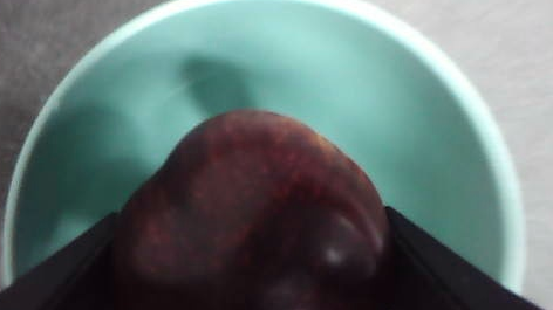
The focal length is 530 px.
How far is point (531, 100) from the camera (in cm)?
19.3
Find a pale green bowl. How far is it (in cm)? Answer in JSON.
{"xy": [313, 55], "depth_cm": 15.4}
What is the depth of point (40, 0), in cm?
17.9
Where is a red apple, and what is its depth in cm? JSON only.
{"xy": [251, 252], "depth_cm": 8.8}
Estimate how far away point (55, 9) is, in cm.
17.9
